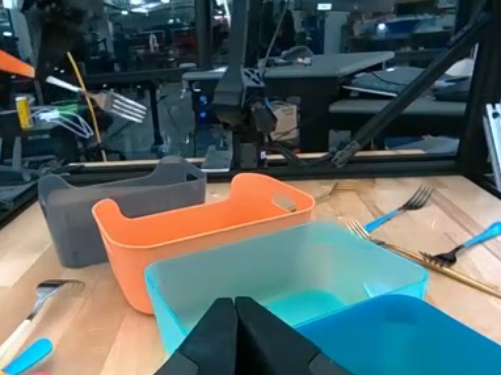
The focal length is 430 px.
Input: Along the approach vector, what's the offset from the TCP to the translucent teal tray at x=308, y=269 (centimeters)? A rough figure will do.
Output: about 28 cm
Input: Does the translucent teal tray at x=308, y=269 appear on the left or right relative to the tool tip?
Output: right
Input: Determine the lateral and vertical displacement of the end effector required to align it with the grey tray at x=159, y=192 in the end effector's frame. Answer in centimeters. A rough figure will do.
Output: 5 cm to the left, then 6 cm down
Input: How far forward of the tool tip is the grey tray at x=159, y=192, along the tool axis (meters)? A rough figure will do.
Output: about 0.38 m
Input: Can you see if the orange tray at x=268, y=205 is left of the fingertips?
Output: no
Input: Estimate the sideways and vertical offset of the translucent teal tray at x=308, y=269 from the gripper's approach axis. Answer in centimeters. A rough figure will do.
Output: 10 cm to the right, then 11 cm down
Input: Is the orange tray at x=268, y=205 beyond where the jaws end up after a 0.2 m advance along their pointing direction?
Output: yes
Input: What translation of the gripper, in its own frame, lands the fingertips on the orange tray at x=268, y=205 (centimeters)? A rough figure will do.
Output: 7 cm to the right, then 7 cm down, then 36 cm forward
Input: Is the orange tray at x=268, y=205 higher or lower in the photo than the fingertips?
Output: higher
